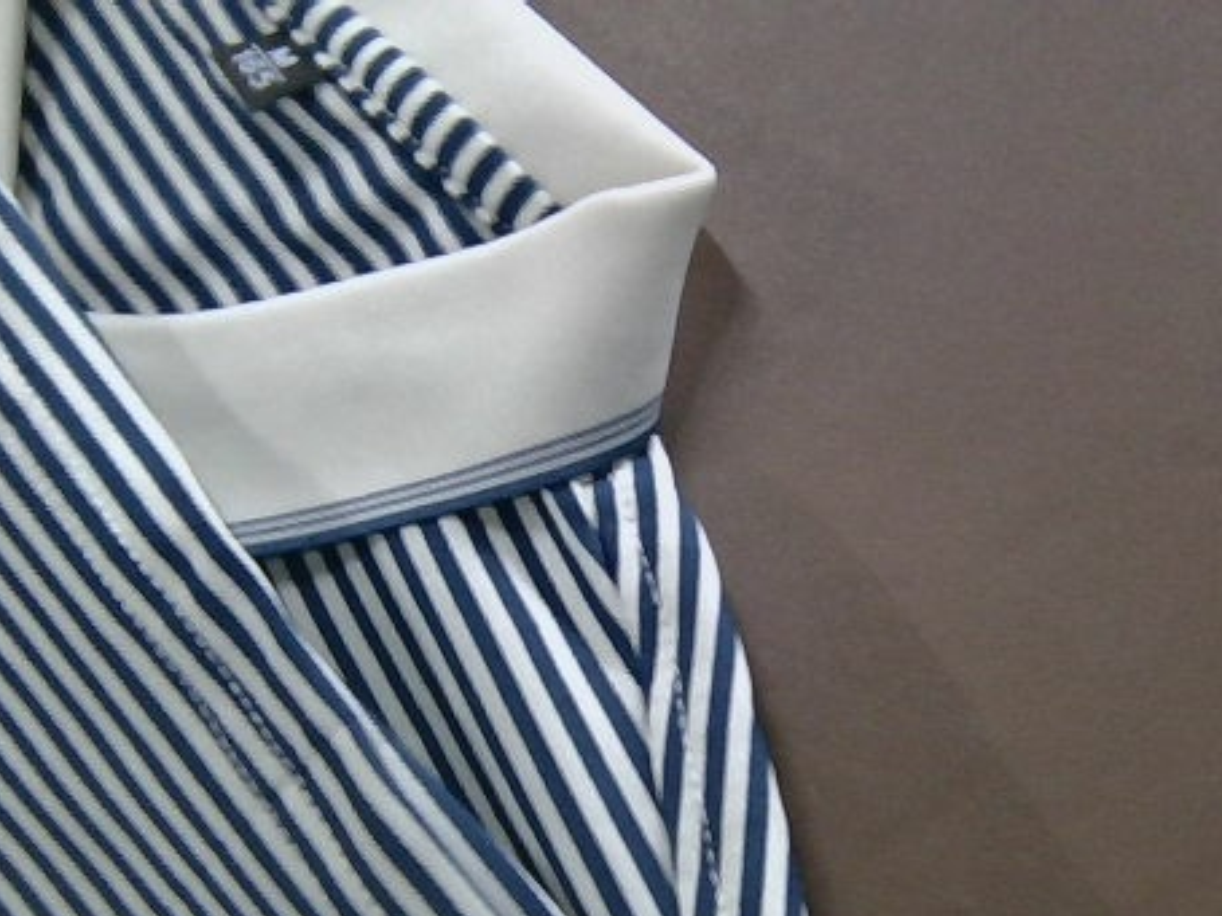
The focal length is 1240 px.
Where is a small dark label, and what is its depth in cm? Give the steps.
Pixel: (267, 68)
Edges: (232, 82), (298, 47)
Apparent size = sqrt((298 - 232)**2 + (82 - 47)**2) = 75 px
Physical size ~ 1.3 cm
Distance = focal length * physical size / apparent size = 1240 * 1.3 / 75 = 21.5 cm
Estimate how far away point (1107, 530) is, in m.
0.19
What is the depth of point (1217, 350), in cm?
19.1
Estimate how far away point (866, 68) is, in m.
0.20
